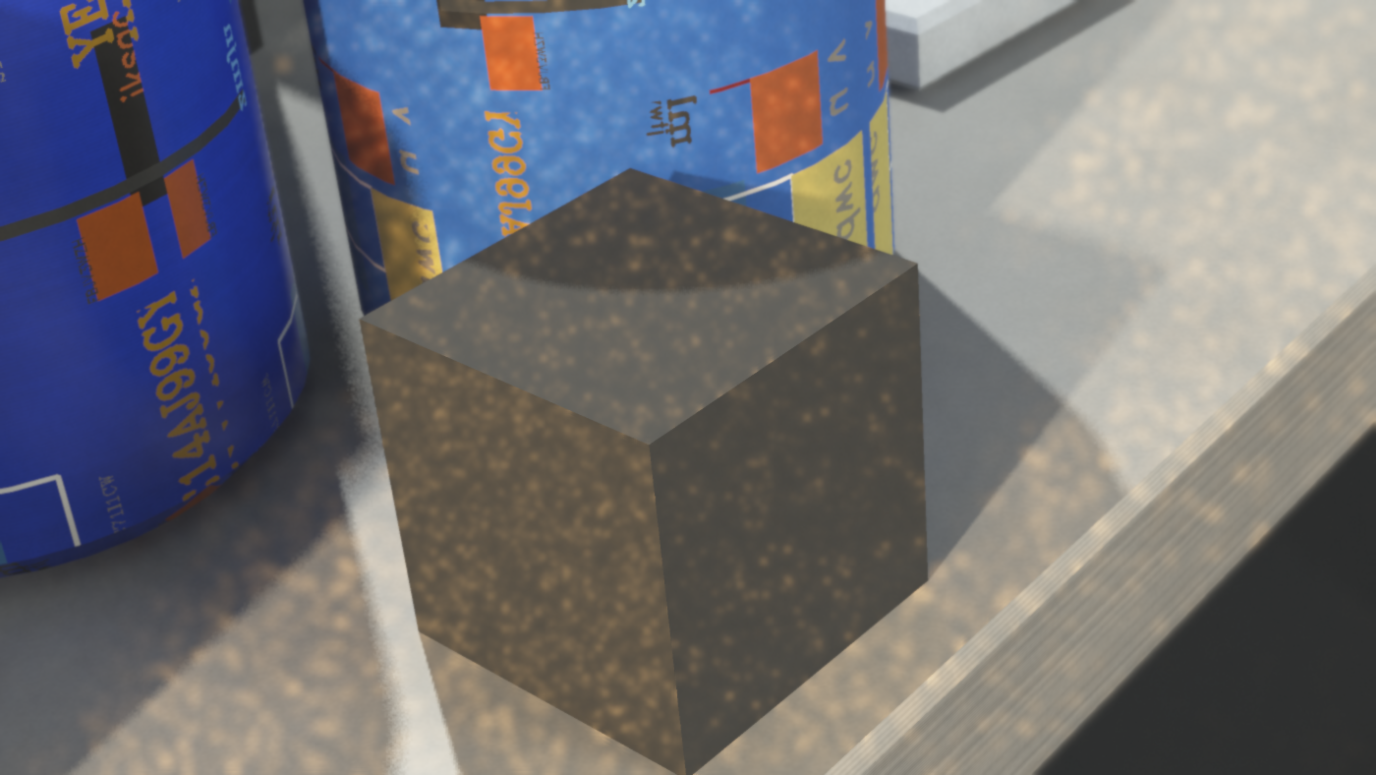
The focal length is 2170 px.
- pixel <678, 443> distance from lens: 22 cm
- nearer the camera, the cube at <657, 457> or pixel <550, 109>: The cube at <657, 457>
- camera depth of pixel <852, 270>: 24 cm
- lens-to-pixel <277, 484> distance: 30 cm
